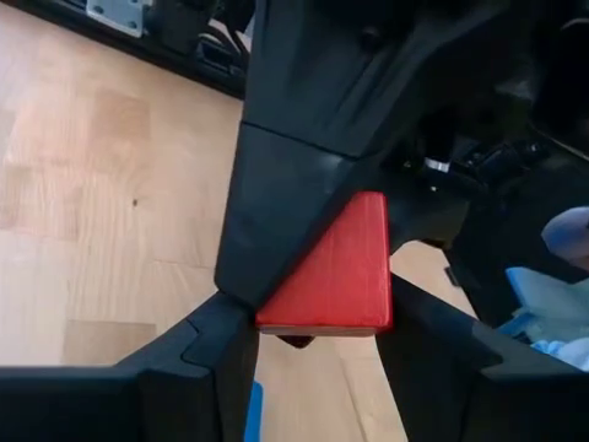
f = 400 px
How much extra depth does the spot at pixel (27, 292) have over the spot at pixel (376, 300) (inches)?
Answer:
Approx. 4.7 inches
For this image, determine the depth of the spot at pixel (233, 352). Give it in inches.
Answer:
Approx. 2.8 inches
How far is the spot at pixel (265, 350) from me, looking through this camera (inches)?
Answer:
Approx. 10.5 inches
